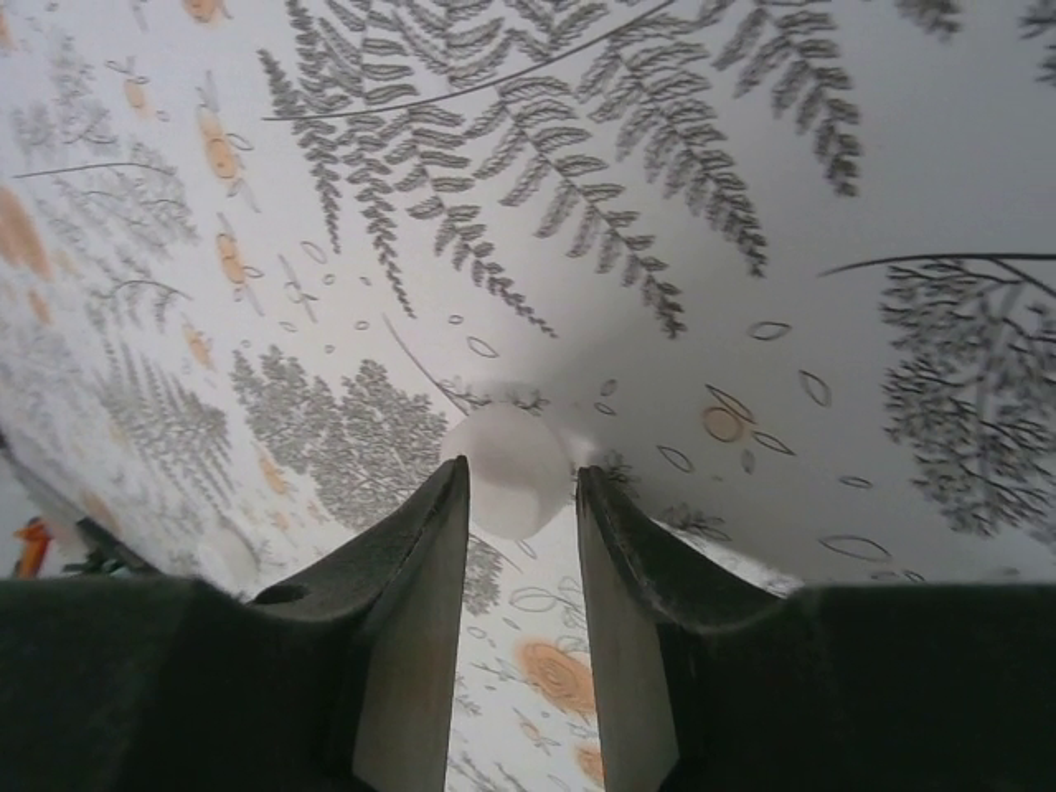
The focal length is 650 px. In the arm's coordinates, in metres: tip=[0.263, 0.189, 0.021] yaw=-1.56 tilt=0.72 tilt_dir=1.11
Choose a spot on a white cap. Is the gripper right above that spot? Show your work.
White cap: at (509, 467)
Going straight down, the gripper lands at: (532, 469)
Error right in the picture ≈ -0.006 m
Error up in the picture ≈ -0.002 m
Picture right, in the arm's axes = (cos(yaw), sin(yaw)) = (cos(-1.56), sin(-1.56)) = (0.011, -1.000)
Picture up, in the arm's axes = (-sin(yaw), cos(yaw)) = (1.000, 0.011)
Move = error right × picture right + error up × picture up = -0.006 × (0.011, -1.000) + (-0.002) × (1.000, 0.011) = (-0.002, 0.006) m
Target = tip + move = (0.263, 0.189) + (-0.002, 0.006) = (0.261, 0.195) m
Distance to move = √((-0.002)² + 0.006²) = 0.006 m
Lined up (within 0.02 m)? 0.006 < 0.02, so yes
